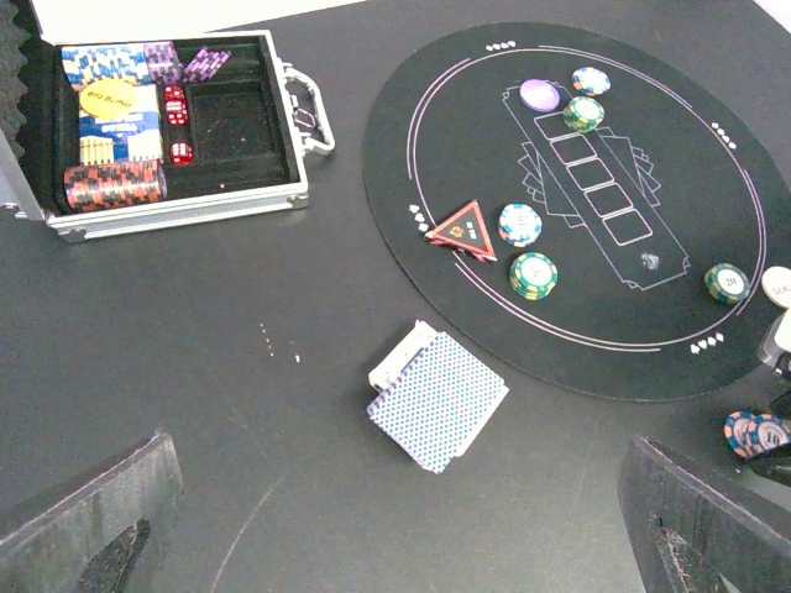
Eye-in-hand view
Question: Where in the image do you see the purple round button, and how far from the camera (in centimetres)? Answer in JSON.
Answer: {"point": [540, 94], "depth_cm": 55.6}

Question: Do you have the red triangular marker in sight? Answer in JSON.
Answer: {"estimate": true}

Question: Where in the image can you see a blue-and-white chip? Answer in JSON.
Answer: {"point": [519, 225]}

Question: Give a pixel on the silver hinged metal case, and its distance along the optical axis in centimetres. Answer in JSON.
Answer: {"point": [187, 208], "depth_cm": 40.4}

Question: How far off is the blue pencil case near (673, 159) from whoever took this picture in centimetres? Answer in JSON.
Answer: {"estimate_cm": null}

